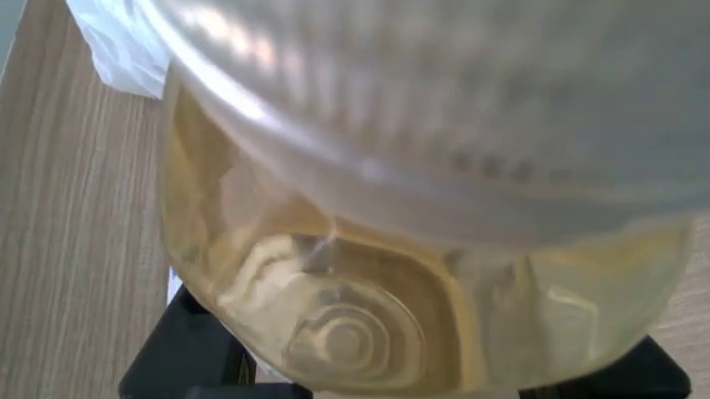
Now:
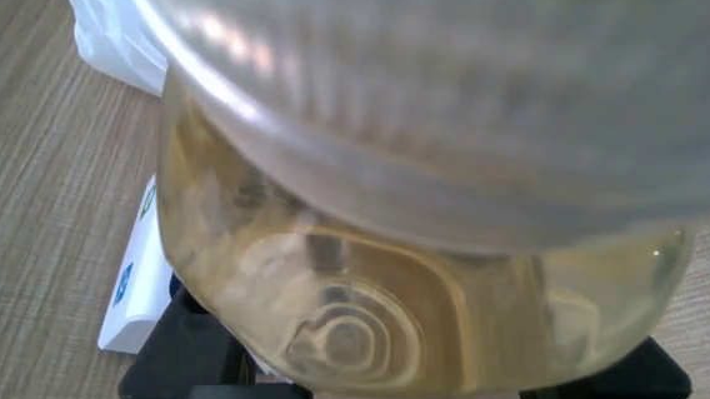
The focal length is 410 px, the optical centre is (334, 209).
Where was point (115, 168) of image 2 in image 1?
[150, 171]
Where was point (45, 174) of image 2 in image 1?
[100, 186]
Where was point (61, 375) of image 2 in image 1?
[147, 331]
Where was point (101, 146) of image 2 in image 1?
[136, 155]
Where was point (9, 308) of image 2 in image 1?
[102, 290]
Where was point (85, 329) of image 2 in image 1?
[156, 297]
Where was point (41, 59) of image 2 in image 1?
[73, 90]
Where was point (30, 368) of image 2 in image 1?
[126, 328]
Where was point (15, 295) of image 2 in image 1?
[103, 280]
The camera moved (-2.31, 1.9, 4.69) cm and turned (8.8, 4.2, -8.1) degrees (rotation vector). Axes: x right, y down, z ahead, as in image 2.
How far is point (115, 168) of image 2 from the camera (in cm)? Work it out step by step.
Same point in image 1: (150, 171)
Lens distortion: small
With the camera's turn undone = (150, 171) rotated by (-8.8, -4.2, 8.1) degrees = (117, 205)
Parallax in y = 205 − 168 = 37 px
Pixels from centre = 205 − 209 = -4 px
Depth = (focal length × move down − pixels from centre × move ahead) ÷ parallax = (410 × 1.9 − (-4) × 4.69) ÷ 37 = (779 − (-18.76)) ÷ 37 = 797.76 ÷ 37 = 21.6 cm
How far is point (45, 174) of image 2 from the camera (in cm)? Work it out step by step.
Same point in image 1: (100, 186)
Lens distortion: small
With the camera's turn undone = (100, 186) rotated by (-8.8, -4.2, 8.1) degrees = (61, 213)
Parallax in y = 213 − 174 = 39 px
Pixels from centre = 213 − 209 = 4 px
Depth = (focal length × move down − pixels from centre × move ahead) ÷ parallax = (410 × 1.9 − 4 × 4.69) ÷ 39 = (779 − 18.76) ÷ 39 = 760.24 ÷ 39 = 19.5 cm
